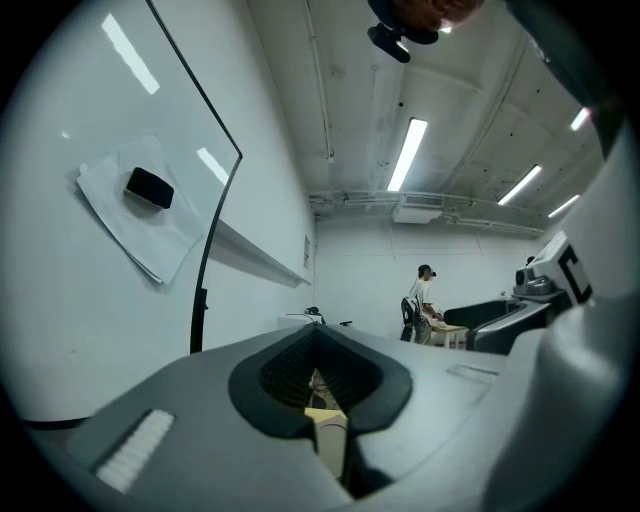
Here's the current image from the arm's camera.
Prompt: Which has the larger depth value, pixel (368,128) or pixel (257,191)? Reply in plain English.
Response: Seen from the camera, of pixel (368,128) and pixel (257,191) the further one is pixel (368,128).

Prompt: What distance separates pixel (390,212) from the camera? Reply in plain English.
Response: The distance between the camera and pixel (390,212) comes out to 3.47 meters.

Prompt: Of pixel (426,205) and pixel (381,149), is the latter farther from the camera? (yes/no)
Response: no

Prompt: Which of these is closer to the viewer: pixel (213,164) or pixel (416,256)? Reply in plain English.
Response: Between pixel (213,164) and pixel (416,256), the one that comes first in depth is pixel (213,164).

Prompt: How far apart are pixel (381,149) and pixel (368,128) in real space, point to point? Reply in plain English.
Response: In the real scene, pixel (381,149) and pixel (368,128) are separated by 0.42 meters, point to point.

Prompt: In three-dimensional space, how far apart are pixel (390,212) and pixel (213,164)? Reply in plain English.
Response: Pixel (390,212) and pixel (213,164) sit about 3.81 meters from each other.

